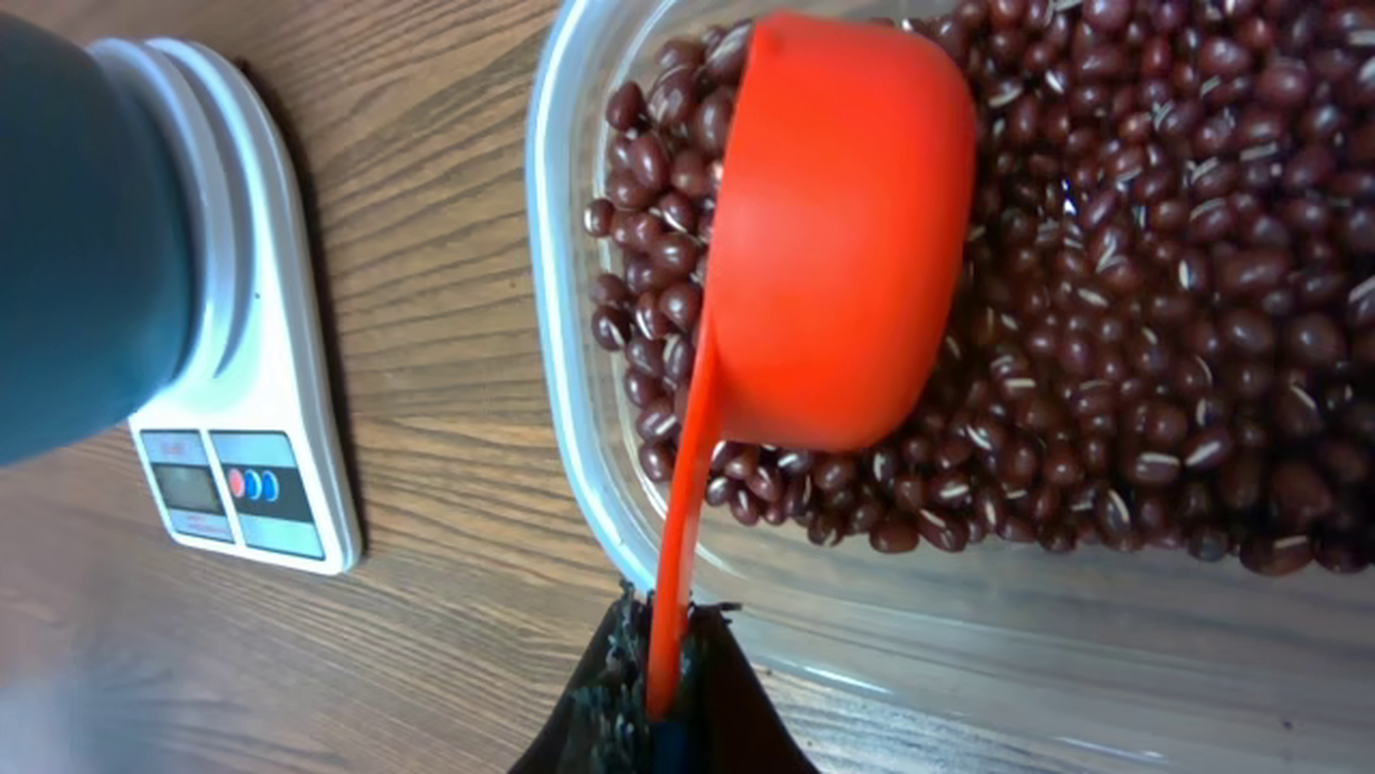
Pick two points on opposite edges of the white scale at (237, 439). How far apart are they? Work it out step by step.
Physical size ≈ 21.4 cm
Edges: (166, 40), (259, 559)
Apparent size = sqrt((259 - 166)^2 + (559 - 40)^2) = 527 px
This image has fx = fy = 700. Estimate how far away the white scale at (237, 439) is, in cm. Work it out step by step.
Distance from the camera = focal length * physical size / apparent size = 700 * 21.4 / 527 = 28.4 cm
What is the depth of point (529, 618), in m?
0.239
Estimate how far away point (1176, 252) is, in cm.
10.4
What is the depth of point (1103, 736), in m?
0.148
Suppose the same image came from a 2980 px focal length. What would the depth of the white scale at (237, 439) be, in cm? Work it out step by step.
Distance from the camera = focal length * physical size / apparent size = 2980 * 21.4 / 527 = 121.0 cm
